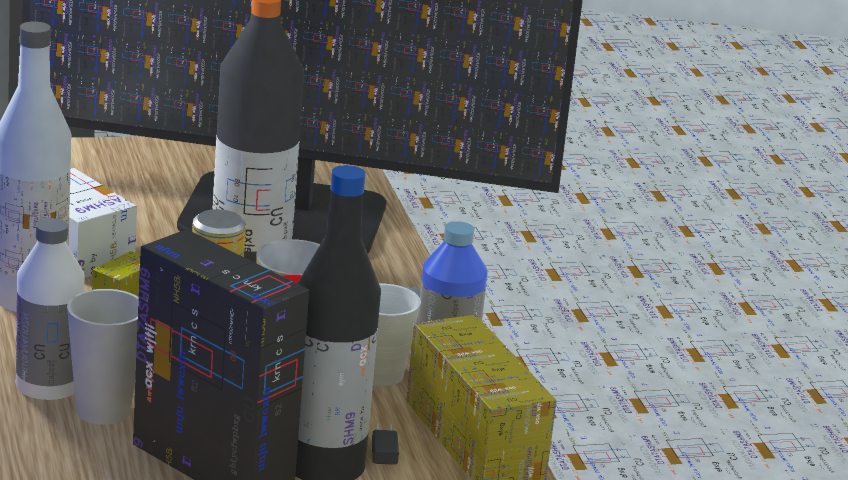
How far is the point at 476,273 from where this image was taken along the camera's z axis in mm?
2339

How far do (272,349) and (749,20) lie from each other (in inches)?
154.66

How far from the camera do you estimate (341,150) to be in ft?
8.610

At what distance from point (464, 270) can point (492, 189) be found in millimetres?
2475

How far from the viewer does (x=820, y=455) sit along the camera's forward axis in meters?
3.942

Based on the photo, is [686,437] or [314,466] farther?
[686,437]

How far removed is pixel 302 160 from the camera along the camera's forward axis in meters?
2.647

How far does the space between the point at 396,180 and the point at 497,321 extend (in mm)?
619

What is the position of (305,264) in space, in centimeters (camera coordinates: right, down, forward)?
(-12.0, 2.5, 236.9)

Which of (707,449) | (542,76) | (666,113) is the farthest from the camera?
(666,113)

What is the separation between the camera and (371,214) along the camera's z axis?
2679 mm

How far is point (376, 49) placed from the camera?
101.08 inches

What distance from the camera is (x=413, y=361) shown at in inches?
90.12

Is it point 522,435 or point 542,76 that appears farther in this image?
point 542,76

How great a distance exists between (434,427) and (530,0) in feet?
1.708

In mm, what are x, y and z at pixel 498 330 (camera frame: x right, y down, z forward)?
(135, 164, 4246)

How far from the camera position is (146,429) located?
2178 mm
